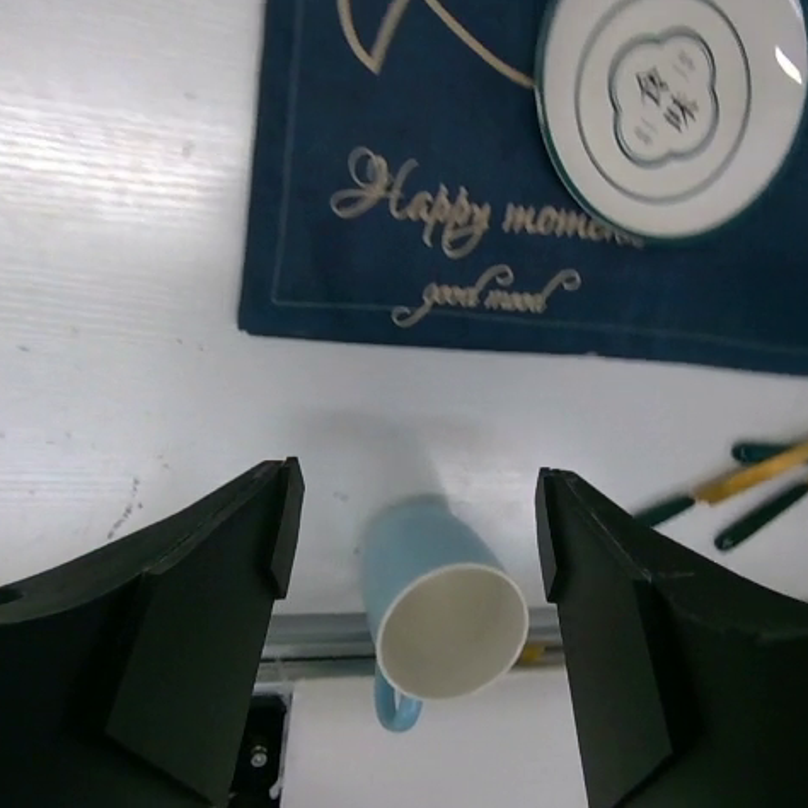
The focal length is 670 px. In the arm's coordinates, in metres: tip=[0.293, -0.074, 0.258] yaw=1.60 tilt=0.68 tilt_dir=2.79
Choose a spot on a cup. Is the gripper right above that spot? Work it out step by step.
Cup: at (447, 616)
Going straight down, the gripper lands at: (308, 327)
Error right in the picture ≈ 0.065 m
Error up in the picture ≈ -0.160 m
Picture right, in the arm's axes = (cos(yaw), sin(yaw)) = (cos(1.60), sin(1.60)) = (-0.029, 1.000)
Picture up, in the arm's axes = (-sin(yaw), cos(yaw)) = (-1.000, -0.029)
Move = error right × picture right + error up × picture up = 0.065 × (-0.029, 1.000) + (-0.160) × (-1.000, -0.029) = (0.158, 0.070) m
New position = tip + move = (0.293, -0.074) + (0.158, 0.070) = (0.451, -0.004) m
Length of the move = √(0.158² + 0.070²) = 0.173 m
Lined up (within 0.02 m)? 0.173 ≥ 0.02, so no
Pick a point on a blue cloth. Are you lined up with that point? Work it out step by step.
Blue cloth: at (496, 270)
Going straight down, the gripper lands at: (308, 327)
Error right in the picture ≈ 0.111 m
Error up in the picture ≈ 0.031 m
Picture right, in the arm's axes = (cos(yaw), sin(yaw)) = (cos(1.60), sin(1.60)) = (-0.029, 1.000)
Picture up, in the arm's axes = (-sin(yaw), cos(yaw)) = (-1.000, -0.029)
Move = error right × picture right + error up × picture up = 0.111 × (-0.029, 1.000) + 0.031 × (-1.000, -0.029) = (-0.034, 0.110) m
New position = tip + move = (0.293, -0.074) + (-0.034, 0.110) = (0.259, 0.036) m
Length of the move = √((-0.034)² + 0.110²) = 0.115 m
Lined up (within 0.02 m)? 0.115 ≥ 0.02, so no
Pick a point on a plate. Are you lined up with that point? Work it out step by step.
Plate: at (670, 91)
Going straight down, the gripper lands at: (308, 327)
Error right in the picture ≈ 0.215 m
Error up in the picture ≈ 0.135 m
Picture right, in the arm's axes = (cos(yaw), sin(yaw)) = (cos(1.60), sin(1.60)) = (-0.029, 1.000)
Picture up, in the arm's axes = (-sin(yaw), cos(yaw)) = (-1.000, -0.029)
Move = error right × picture right + error up × picture up = 0.215 × (-0.029, 1.000) + 0.135 × (-1.000, -0.029) = (-0.141, 0.211) m
New position = tip + move = (0.293, -0.074) + (-0.141, 0.211) = (0.152, 0.137) m
Length of the move = √((-0.141)² + 0.211²) = 0.254 m
Lined up (within 0.02 m)? 0.254 ≥ 0.02, so no
